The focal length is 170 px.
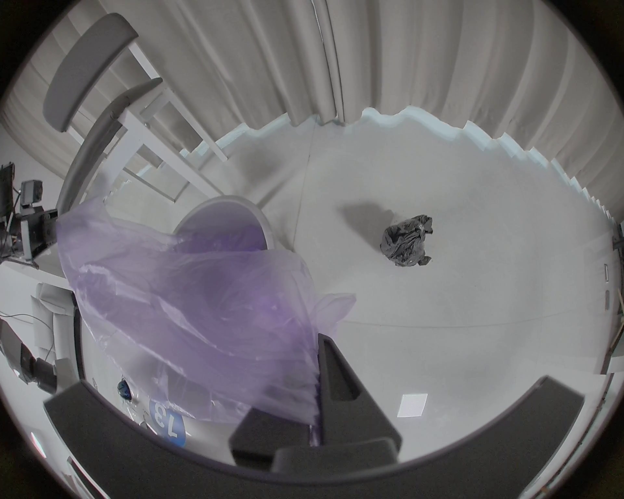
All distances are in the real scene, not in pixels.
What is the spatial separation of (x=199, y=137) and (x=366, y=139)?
0.83m

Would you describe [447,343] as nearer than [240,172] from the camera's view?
Yes

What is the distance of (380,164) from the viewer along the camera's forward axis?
0.46 metres

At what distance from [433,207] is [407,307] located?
27.6 centimetres

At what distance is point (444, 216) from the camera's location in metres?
0.38

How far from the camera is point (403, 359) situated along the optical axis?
1.017ft

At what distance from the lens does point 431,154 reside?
43.6cm

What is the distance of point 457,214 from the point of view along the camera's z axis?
367mm

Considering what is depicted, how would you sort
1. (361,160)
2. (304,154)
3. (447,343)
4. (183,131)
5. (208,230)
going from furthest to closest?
(183,131), (304,154), (361,160), (447,343), (208,230)

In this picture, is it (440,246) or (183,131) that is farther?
(183,131)

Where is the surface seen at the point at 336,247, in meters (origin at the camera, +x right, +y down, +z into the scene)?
(0.062, -0.006, 0.421)

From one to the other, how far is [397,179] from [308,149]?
32.2 cm

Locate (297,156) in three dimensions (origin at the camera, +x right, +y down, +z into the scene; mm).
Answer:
(-52, -328, 546)

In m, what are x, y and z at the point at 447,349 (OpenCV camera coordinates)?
(0.318, 0.234, 0.288)

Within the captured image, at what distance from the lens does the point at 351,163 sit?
0.49 m

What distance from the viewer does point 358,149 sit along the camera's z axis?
1.638ft

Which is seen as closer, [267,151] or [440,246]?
[440,246]

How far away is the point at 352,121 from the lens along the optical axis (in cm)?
49.4

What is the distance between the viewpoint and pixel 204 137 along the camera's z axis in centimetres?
50.5

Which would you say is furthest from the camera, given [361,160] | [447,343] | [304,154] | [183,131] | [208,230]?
[183,131]

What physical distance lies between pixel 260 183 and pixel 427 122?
694mm

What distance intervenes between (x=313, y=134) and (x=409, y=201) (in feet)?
1.42

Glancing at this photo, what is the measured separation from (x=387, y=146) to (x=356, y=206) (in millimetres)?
266
